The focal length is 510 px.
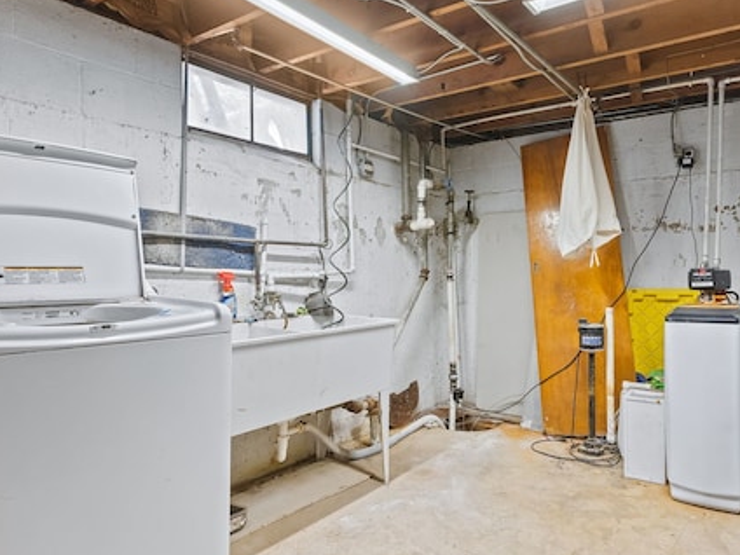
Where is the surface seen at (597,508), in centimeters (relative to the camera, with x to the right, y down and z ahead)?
(114, 115, 242)

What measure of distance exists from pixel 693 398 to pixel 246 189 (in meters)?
2.66

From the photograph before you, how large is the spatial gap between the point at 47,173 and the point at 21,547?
1.23 metres

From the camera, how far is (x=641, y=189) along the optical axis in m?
3.51

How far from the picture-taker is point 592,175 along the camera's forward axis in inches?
123

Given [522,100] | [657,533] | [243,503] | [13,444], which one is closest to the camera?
[13,444]

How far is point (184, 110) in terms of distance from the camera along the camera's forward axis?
9.00 feet

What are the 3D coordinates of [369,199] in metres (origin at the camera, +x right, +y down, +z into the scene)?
(0.01, -0.57, 3.77)

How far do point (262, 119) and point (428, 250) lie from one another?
5.70 ft

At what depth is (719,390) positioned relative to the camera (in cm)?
232

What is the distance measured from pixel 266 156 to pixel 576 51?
6.24 feet

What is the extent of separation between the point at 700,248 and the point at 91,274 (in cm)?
351

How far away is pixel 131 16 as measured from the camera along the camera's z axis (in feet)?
8.30

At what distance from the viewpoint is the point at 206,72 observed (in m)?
2.94

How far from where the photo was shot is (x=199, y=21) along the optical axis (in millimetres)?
2696

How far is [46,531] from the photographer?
1372 mm

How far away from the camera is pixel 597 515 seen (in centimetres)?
235

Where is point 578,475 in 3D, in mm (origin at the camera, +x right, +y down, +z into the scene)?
(1221, 1154, 2841)

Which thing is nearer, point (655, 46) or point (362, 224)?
point (655, 46)

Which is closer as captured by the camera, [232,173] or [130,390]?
[130,390]

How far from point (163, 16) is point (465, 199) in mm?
2623

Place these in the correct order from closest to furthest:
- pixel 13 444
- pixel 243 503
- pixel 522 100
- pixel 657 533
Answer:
pixel 13 444 → pixel 657 533 → pixel 243 503 → pixel 522 100

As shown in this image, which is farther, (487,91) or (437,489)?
(487,91)
